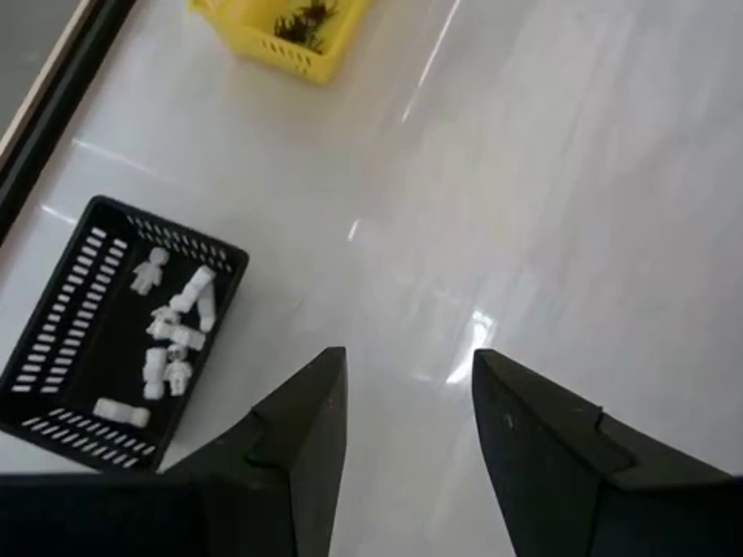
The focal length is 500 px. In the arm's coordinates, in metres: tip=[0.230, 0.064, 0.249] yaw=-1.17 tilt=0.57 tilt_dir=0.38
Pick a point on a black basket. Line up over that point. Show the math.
Black basket: at (78, 356)
Going straight down, the gripper lands at: (378, 387)
Offset right in the image ~ -0.212 m
Offset up in the image ~ 0.023 m
Image right, in the arm's axes = (cos(yaw), sin(yaw)) = (cos(-1.17), sin(-1.17)) = (0.390, -0.921)
Image up, in the arm's axes = (-sin(yaw), cos(yaw)) = (0.921, 0.390)
Move = offset right * image right + offset up * image up = -0.212 * (0.390, -0.921) + 0.023 * (0.921, 0.390) = (-0.061, 0.204) m
New position = tip + move = (0.230, 0.064) + (-0.061, 0.204) = (0.169, 0.268) m
Distance to move = sqrt((-0.061)**2 + 0.204**2) = 0.213 m
Lined up before moving (within 0.02 m)? 0.213 >= 0.02, so no
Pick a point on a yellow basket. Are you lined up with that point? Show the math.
Yellow basket: at (240, 31)
Going straight down, the gripper lands at: (378, 387)
Offset right in the image ~ -0.100 m
Offset up in the image ~ 0.255 m
Image right, in the arm's axes = (cos(yaw), sin(yaw)) = (cos(-1.17), sin(-1.17)) = (0.390, -0.921)
Image up, in the arm's axes = (-sin(yaw), cos(yaw)) = (0.921, 0.390)
Move = offset right * image right + offset up * image up = -0.100 * (0.390, -0.921) + 0.255 * (0.921, 0.390) = (0.196, 0.192) m
New position = tip + move = (0.230, 0.064) + (0.196, 0.192) = (0.426, 0.256) m
Distance to move = sqrt(0.196**2 + 0.192**2) = 0.274 m
Lined up (within 0.02 m)? 0.274 >= 0.02, so no
